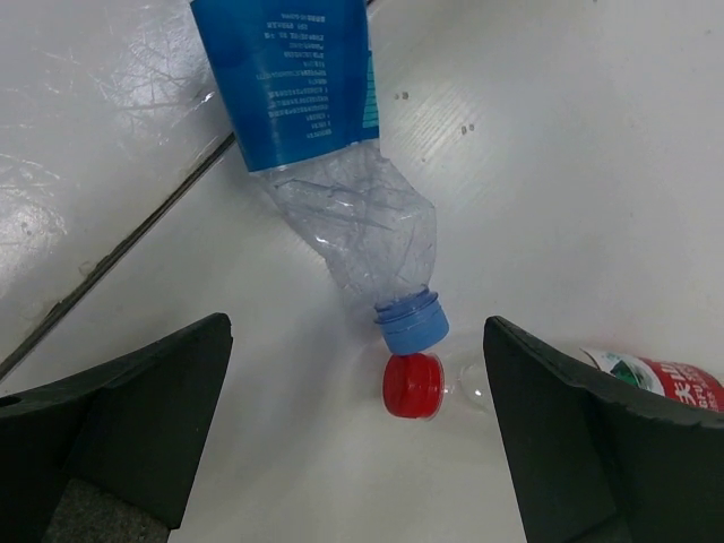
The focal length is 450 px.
Compute the depth of the spot at pixel 660,369 in camera coordinates. (in cm) Number only.
=> 24.4
Give a pixel on the blue cap, and its distance along the optical axis in cm. Don't guess: give "None" if it isn't shown.
=> 412,319, 20.5 centimetres
Which object has the greater depth, the spot at pixel 231,440 or the spot at pixel 67,178?
=> spot at pixel 231,440
What's the camera-distance offset of the red cap at pixel 412,384 beyond the spot at pixel 198,404, in cm? Number only. Don't guess: give "None" if it isn't shown.
=> 8.0
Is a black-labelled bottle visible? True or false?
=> False
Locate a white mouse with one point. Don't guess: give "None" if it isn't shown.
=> None
